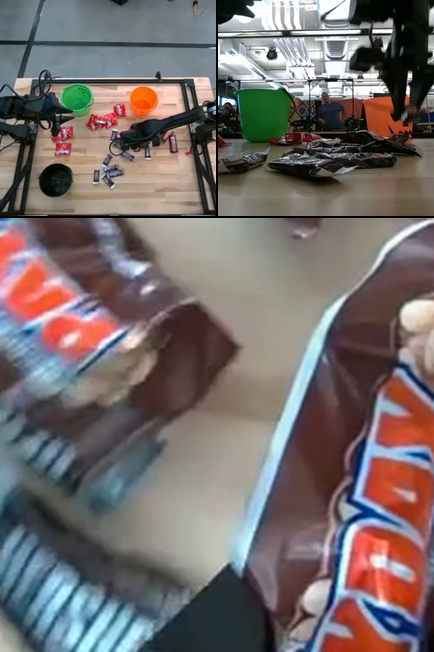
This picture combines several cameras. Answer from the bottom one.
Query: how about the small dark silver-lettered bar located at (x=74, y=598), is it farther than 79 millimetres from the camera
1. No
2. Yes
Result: 2
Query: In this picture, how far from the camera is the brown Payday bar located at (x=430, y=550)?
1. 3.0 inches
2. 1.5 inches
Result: 1
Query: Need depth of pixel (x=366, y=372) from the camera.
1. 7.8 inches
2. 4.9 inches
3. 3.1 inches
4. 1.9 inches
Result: 3
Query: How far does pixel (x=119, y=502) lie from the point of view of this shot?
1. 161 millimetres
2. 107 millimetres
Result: 1
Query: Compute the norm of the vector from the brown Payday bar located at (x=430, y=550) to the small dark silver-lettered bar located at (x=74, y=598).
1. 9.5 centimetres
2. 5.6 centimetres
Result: 1
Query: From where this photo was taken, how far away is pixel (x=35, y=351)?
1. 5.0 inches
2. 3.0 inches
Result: 1
